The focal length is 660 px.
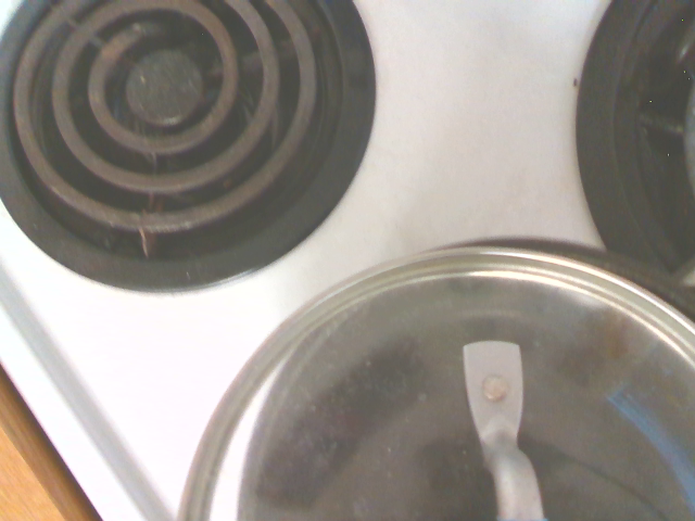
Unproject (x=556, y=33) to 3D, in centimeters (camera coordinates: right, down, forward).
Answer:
(9.3, -10.0, 29.9)

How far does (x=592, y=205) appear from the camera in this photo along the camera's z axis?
277mm

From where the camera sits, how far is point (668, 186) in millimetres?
283

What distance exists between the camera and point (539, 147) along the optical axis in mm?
291

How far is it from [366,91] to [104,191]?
0.124m

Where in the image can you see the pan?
(490,386)

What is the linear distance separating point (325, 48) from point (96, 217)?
12.6 cm

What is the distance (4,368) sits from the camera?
285 millimetres

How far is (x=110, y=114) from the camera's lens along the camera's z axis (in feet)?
0.968

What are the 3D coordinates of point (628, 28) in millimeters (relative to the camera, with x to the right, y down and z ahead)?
(121, -99, 290)

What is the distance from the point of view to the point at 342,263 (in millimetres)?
287

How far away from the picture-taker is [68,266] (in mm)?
291

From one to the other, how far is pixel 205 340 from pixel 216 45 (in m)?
0.133

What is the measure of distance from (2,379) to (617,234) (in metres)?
0.265

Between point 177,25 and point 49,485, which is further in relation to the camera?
point 177,25

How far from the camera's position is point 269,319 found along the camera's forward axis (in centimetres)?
28.5
